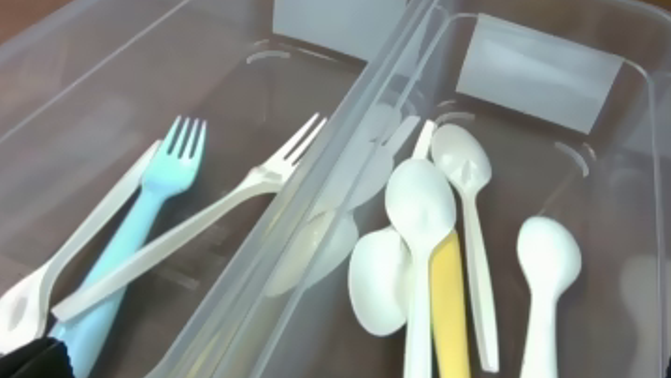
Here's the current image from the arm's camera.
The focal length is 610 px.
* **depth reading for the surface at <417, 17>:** 295 mm
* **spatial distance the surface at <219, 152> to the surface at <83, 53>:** 94 mm
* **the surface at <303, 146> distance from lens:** 342 mm
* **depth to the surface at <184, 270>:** 286 mm
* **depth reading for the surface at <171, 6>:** 319 mm
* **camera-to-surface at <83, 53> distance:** 275 mm
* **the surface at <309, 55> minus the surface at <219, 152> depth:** 75 mm
